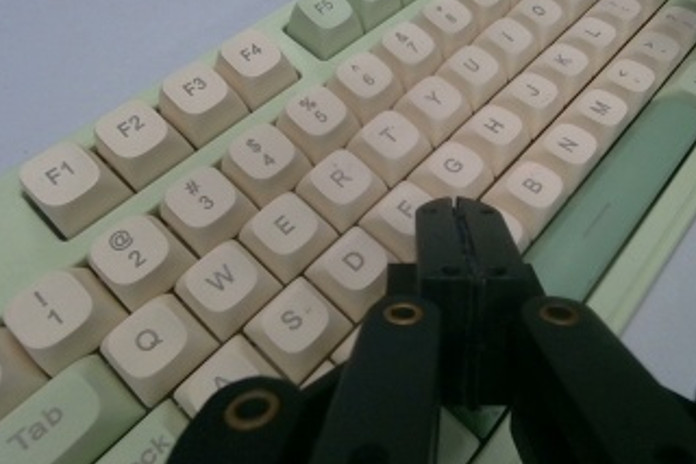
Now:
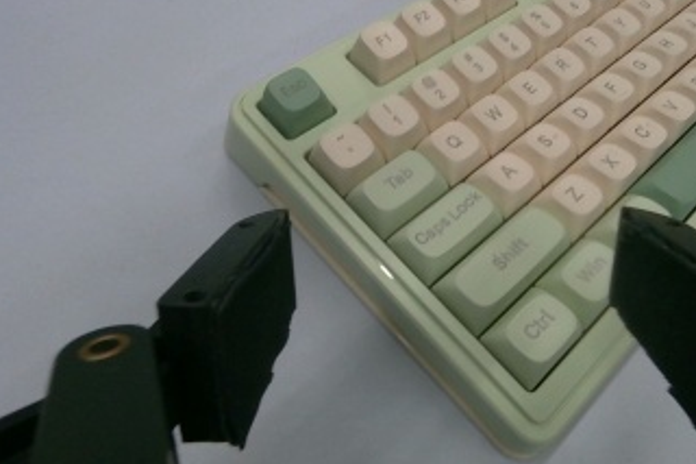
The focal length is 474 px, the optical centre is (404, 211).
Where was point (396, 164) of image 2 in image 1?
[37, 402]
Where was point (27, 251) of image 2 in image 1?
out of view
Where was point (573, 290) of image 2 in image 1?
out of view
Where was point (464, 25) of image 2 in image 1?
[207, 124]
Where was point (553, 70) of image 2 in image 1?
[325, 190]
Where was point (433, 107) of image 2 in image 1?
[122, 283]
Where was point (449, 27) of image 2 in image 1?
[178, 133]
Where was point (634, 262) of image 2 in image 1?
on the gripper
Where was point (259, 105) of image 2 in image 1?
out of view
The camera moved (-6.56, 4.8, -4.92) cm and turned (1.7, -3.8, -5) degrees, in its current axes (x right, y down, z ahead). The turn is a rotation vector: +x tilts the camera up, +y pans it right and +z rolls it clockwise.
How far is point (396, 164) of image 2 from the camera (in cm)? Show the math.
Match in image 1: (37, 402)
Lens distortion: small
Without the rotation = (37, 402) rotated by (-1.7, 3.8, 5) degrees = (66, 378)
Shift in x = 66 - 396 = -330 px
Pixels from centre = 66 - 404 = -338 px
Depth = (focal length · move right - pixels from centre · move ahead) / shift = (474 · (-6.56) - (-338) · (-4.92)) / (-330) = (-3109.44 - 1662.96) / (-330) = -4772.4 / (-330) = 14.5 cm
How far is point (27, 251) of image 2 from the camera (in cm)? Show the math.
Match in image 1: out of view, so can't triangulate
Depth by eye ≈ 16.0 cm
